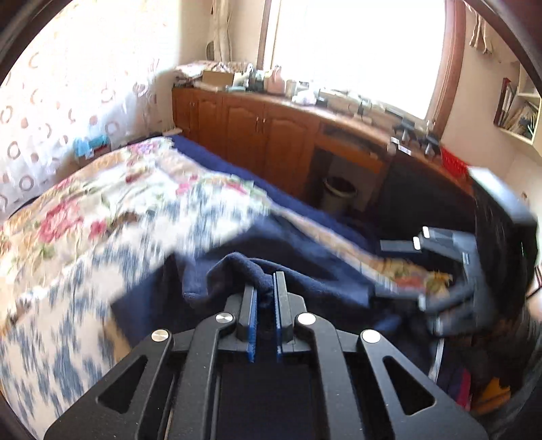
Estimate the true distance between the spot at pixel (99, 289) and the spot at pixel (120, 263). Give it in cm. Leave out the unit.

4.5

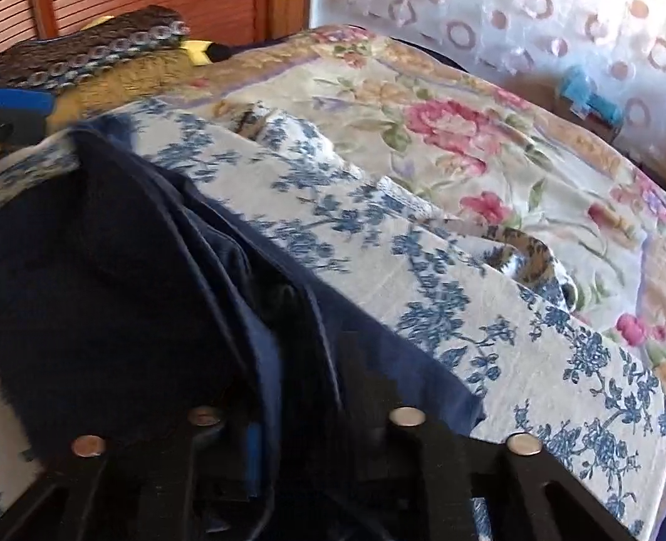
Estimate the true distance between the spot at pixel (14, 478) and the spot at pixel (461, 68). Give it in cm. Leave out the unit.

136.5

